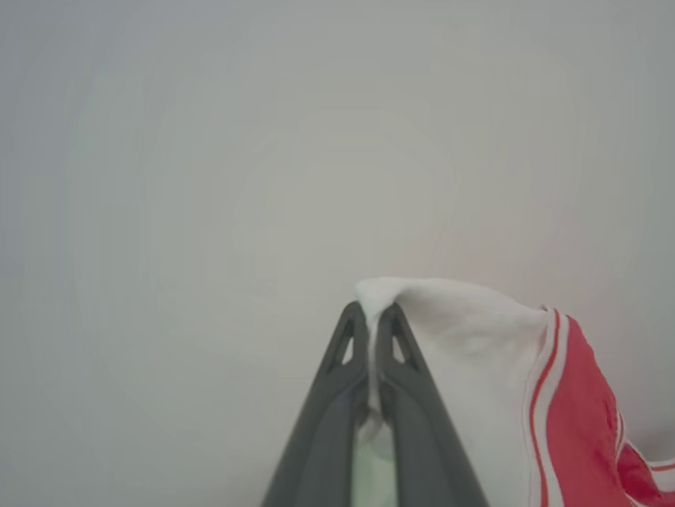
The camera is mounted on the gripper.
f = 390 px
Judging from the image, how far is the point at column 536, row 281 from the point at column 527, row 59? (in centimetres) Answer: 14.0 cm.
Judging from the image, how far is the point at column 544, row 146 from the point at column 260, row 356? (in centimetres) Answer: 22.0 cm.
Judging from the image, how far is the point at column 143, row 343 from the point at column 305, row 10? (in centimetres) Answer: 20.4 cm.
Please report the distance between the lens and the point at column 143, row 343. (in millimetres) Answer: 226 mm.
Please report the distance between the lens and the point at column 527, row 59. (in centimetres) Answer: 23.0 cm.
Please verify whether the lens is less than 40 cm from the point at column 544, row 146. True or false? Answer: True.
